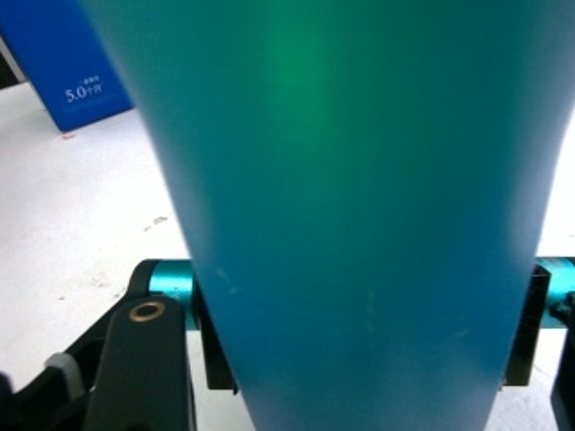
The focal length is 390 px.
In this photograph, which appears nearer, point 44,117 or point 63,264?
point 63,264

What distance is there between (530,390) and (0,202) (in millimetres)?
356

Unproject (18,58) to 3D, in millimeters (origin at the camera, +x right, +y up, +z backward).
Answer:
(-225, 132, -341)

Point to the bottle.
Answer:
(354, 180)

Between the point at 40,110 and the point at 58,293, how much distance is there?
317mm

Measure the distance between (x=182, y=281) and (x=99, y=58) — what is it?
1.178ft

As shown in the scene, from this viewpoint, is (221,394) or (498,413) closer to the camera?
(498,413)

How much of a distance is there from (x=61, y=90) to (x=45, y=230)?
16.4cm

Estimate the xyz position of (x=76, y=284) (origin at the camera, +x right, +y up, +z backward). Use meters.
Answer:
(-0.117, -0.038, -0.224)

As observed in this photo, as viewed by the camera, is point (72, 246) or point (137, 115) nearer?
point (72, 246)

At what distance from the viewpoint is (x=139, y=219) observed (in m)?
0.262

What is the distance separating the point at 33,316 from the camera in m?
0.210

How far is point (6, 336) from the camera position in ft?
0.666

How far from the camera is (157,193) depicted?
28.3 centimetres

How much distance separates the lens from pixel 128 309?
72 millimetres

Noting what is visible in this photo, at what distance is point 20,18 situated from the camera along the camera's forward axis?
0.329 metres

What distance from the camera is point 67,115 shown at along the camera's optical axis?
1.240 feet

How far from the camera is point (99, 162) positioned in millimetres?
331
